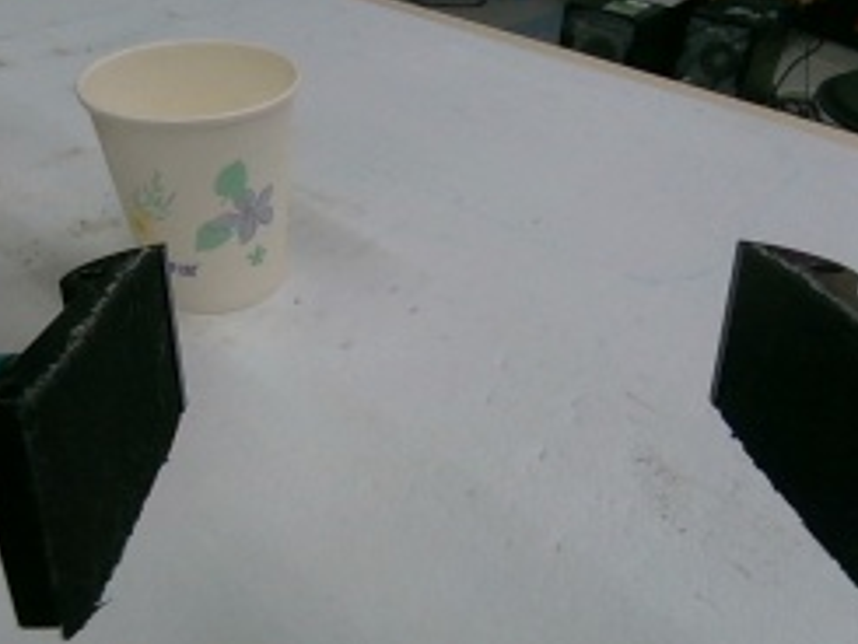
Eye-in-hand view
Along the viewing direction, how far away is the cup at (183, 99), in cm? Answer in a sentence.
The picture puts the cup at (183, 99) at a depth of 28.5cm.
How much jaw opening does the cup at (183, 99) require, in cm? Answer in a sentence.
The width across the cup at (183, 99) works out to 5.7cm.
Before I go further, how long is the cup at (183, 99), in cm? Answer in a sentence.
Physically, the cup at (183, 99) is about 9.8cm in length.
